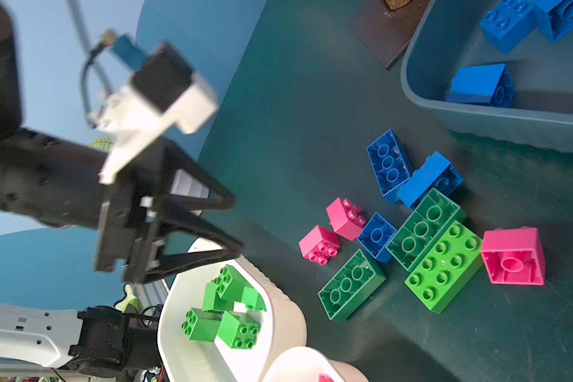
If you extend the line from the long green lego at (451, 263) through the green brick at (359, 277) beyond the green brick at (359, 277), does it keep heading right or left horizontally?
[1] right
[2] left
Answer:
[2]
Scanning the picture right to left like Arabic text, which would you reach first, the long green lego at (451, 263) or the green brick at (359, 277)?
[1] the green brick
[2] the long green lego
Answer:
[2]
